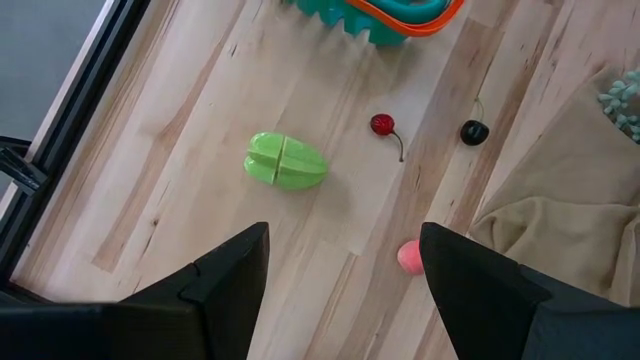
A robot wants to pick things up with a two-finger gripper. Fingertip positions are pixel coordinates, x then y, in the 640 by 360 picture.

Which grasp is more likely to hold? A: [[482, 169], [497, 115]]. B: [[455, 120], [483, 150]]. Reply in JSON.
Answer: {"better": "B", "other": "slips"}

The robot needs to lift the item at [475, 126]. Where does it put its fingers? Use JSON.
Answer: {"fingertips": [[460, 113], [481, 155]]}

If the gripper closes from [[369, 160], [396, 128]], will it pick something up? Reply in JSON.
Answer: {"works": false, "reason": "slips"}

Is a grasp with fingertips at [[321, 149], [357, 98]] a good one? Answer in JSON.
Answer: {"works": false, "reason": "misses"}

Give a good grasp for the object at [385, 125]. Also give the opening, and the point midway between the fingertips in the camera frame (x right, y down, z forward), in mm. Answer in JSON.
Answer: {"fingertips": [[380, 145], [382, 106]], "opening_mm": 41, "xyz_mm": [61, -58, 331]}

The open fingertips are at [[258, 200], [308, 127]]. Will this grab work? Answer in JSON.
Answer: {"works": true}

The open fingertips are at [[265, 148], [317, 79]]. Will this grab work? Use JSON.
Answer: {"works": false, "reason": "finger_hits_object"}

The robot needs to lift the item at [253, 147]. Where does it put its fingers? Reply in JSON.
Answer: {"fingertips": [[277, 197], [300, 133]]}

